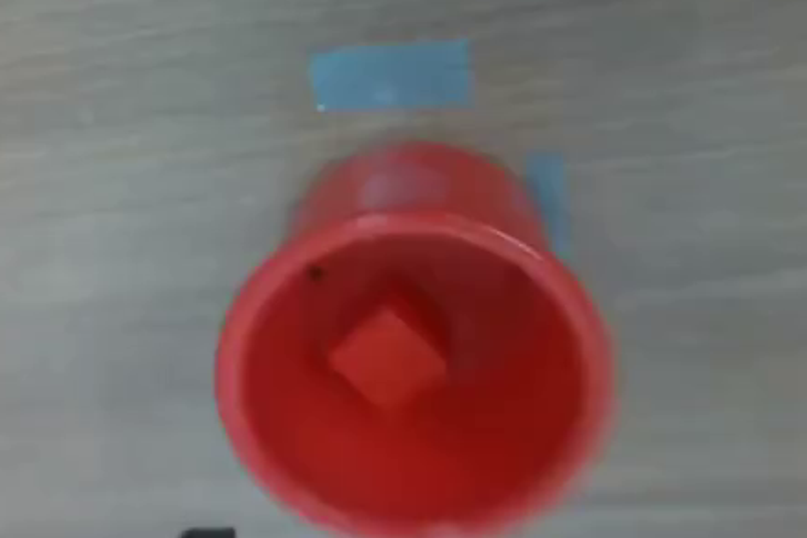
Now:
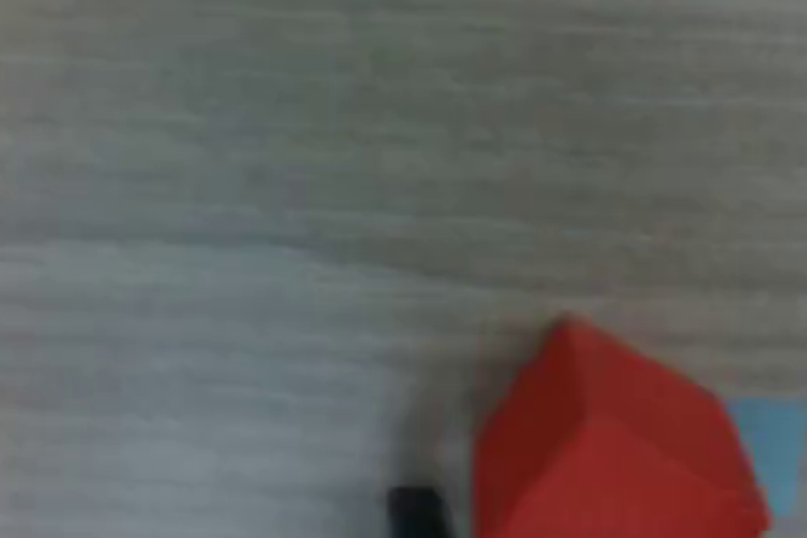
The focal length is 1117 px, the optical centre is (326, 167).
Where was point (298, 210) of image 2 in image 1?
out of view
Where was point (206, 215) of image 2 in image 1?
out of view
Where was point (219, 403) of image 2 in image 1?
out of view
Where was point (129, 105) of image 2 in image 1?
out of view
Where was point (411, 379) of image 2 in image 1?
out of view
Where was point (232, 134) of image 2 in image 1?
out of view
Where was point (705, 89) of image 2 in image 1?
out of view
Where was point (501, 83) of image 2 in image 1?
out of view
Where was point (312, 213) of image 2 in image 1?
out of view
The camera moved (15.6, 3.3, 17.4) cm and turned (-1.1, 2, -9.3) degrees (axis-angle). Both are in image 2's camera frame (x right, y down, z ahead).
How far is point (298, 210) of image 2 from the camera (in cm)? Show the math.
Same point in image 1: out of view, so can't triangulate
Estimated depth ≈ 15.0 cm
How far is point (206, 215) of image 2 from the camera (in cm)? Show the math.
Same point in image 1: out of view, so can't triangulate
Estimated depth ≈ 15.2 cm
